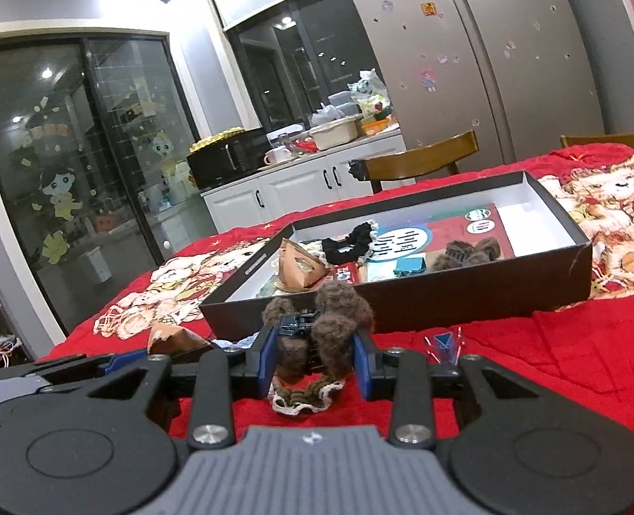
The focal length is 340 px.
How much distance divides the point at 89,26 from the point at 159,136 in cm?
95.3

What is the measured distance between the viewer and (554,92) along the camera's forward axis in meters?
1.047

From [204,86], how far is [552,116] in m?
2.302

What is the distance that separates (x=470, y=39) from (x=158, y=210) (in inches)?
78.20

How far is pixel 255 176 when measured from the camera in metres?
2.054

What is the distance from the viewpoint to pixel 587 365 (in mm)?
139

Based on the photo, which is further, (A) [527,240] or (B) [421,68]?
(B) [421,68]

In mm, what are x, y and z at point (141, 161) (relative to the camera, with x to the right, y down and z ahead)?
(-1112, -603, 1943)

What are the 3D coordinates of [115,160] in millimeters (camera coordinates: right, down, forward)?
(-1171, -558, 1713)

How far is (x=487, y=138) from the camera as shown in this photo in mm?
1235

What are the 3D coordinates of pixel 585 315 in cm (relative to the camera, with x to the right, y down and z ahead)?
(17.2, 3.8, 17.1)

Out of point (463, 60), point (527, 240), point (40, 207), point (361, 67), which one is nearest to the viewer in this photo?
point (527, 240)

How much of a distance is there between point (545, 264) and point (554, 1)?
1.504 metres

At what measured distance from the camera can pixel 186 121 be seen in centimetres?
236.1

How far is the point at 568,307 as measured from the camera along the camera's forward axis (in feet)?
0.608

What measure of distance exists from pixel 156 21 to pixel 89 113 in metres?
1.065

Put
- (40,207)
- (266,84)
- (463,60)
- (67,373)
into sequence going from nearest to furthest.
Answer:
1. (67,373)
2. (463,60)
3. (40,207)
4. (266,84)

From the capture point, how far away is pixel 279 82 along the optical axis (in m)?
2.236

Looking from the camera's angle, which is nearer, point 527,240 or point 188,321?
point 527,240

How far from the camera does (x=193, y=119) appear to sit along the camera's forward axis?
7.796 ft

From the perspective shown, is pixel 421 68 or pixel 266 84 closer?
pixel 421 68

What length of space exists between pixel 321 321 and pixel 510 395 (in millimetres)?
83

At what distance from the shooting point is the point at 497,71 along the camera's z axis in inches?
43.37
